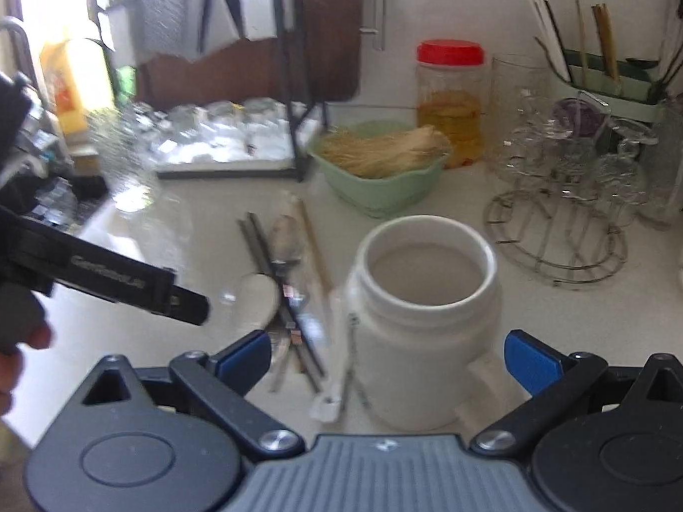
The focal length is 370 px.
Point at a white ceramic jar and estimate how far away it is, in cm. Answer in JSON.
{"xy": [422, 286], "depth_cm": 20.9}
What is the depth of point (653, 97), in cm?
39.1
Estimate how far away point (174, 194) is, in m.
0.472
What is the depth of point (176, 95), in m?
0.500
